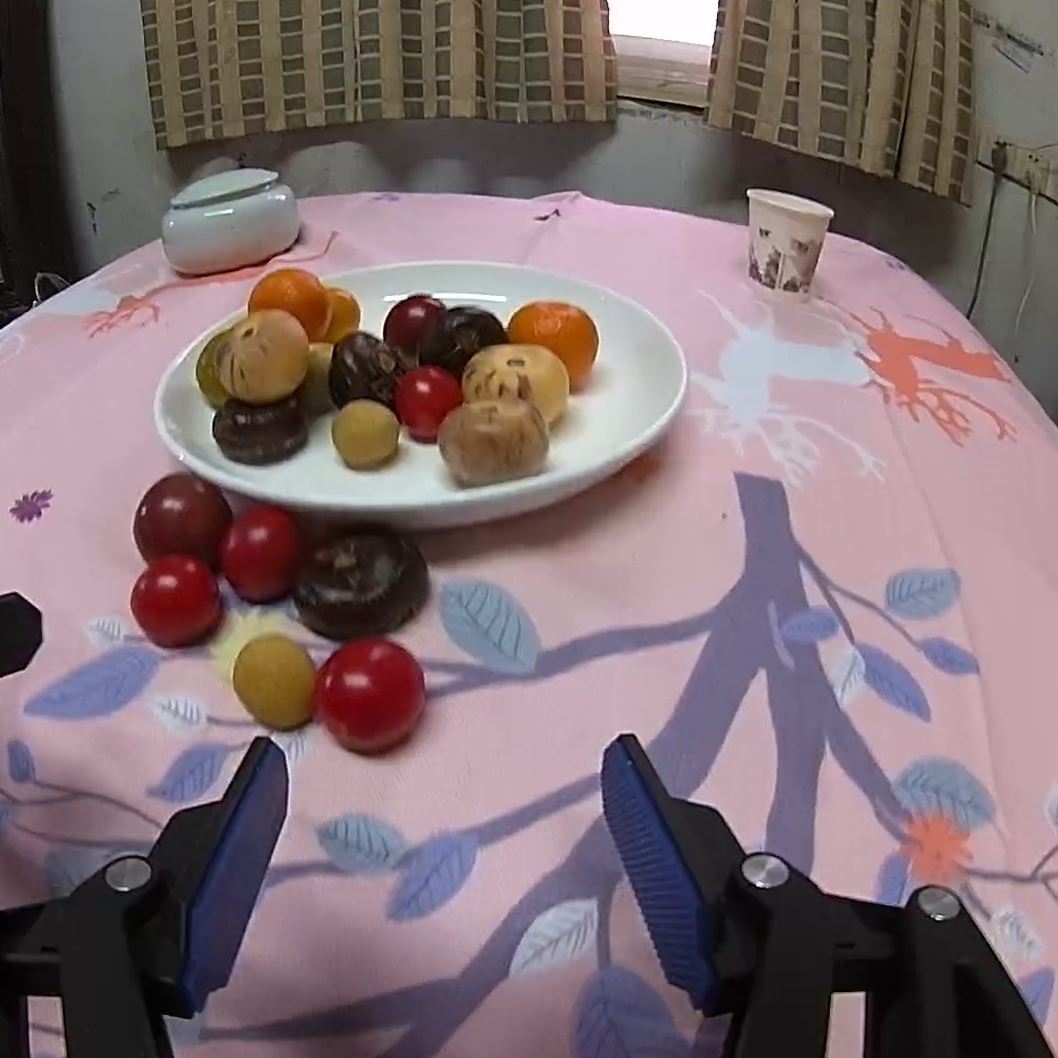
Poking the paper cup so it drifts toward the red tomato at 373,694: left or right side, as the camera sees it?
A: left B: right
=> B: right
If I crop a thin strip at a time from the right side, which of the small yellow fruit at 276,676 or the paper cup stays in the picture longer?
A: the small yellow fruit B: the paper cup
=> A: the small yellow fruit
